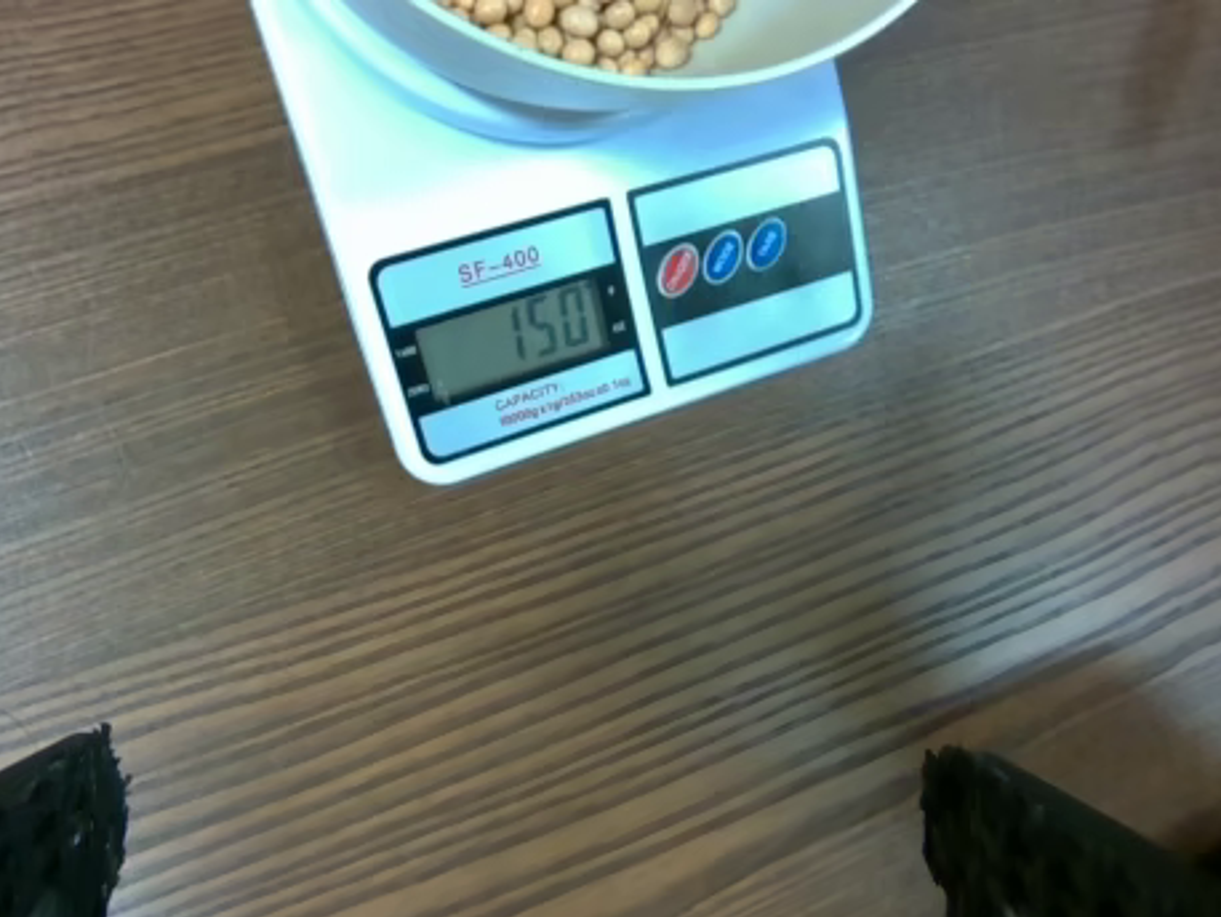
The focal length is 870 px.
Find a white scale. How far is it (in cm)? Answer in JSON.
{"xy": [601, 265], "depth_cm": 23.6}
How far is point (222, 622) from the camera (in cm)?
23.9
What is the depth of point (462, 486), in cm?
25.3
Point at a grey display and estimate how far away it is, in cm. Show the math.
Position in the image: (518, 337)
Opposite edges: (428, 367), (600, 310)
Size in pixels = sqrt((600 - 428)^2 + (367 - 310)^2) = 181 px
Actual size: about 5.0 cm
Distance = focal length * actual size / size in pixels = 870 * 5.0 / 181 = 24.0 cm
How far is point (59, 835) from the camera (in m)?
0.083
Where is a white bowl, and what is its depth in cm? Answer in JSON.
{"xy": [494, 62], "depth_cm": 15.1}
